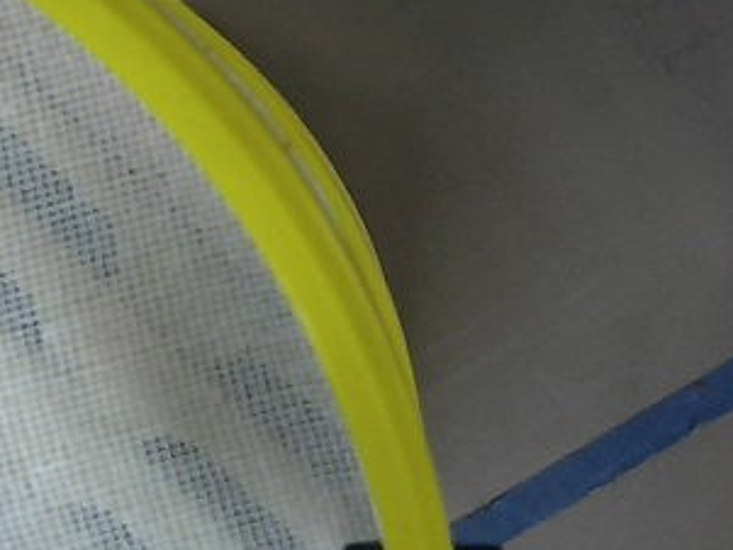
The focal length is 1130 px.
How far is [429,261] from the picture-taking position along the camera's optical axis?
0.243 metres

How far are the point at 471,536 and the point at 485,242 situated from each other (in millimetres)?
65

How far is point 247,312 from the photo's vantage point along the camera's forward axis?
0.502 feet

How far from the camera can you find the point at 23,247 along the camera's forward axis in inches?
6.06

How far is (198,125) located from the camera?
114mm

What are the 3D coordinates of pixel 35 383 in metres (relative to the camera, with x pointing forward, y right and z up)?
(0.159, -0.046, -0.015)

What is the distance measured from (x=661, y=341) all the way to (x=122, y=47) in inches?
6.58

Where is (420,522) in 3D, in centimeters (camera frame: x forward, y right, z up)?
(12.3, 0.6, -2.6)

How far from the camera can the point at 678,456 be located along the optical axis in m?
0.253

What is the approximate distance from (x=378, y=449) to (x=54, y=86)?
6.5 cm

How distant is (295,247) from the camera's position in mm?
116

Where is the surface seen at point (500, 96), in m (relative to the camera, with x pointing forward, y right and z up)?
(0.238, 0.028, 0.038)

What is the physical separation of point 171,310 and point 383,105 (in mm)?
97

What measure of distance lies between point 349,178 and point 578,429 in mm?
74

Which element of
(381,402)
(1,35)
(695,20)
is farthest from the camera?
(695,20)

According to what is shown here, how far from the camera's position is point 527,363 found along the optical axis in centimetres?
24.8

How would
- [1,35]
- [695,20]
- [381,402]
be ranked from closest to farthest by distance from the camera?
[381,402], [1,35], [695,20]

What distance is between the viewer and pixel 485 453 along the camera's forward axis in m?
0.251

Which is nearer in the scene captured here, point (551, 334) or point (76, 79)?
point (76, 79)

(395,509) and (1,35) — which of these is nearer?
(395,509)

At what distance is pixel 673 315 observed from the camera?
0.248m

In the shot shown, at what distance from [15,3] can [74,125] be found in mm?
17

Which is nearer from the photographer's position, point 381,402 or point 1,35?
point 381,402
